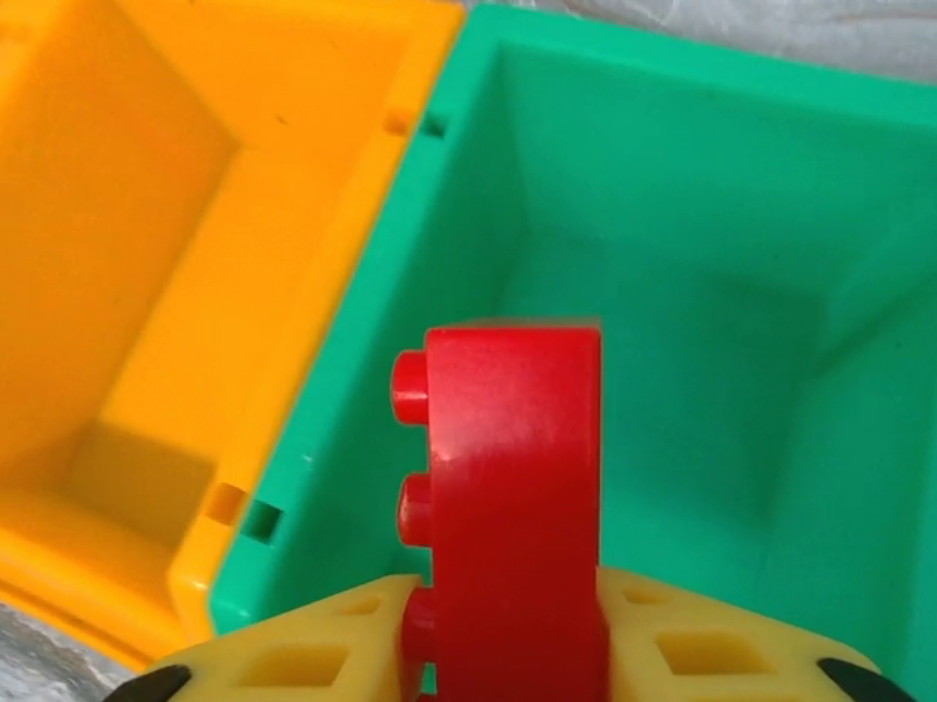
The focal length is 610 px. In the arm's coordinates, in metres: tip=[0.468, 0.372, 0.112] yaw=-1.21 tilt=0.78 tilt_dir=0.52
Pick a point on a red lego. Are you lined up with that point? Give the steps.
Red lego: at (517, 511)
Going straight down, the gripper lands at: (502, 600)
Offset right in the picture ≈ 0.006 m
Offset up in the picture ≈ 0.011 m
Picture right, in the arm's axes = (cos(yaw), sin(yaw)) = (cos(-1.21), sin(-1.21)) = (0.353, -0.936)
Picture up, in the arm's axes = (-sin(yaw), cos(yaw)) = (0.936, 0.353)
Move = offset right · picture right + offset up · picture up = 0.006 · (0.353, -0.936) + 0.011 · (0.936, 0.353) = (0.012, -0.002) m
New position = tip + move = (0.468, 0.372) + (0.012, -0.002) = (0.480, 0.370) m
Distance to move = √(0.012² + (-0.002)²) = 0.012 m
Lined up (within 0.02 m)? 0.012 < 0.02, so yes
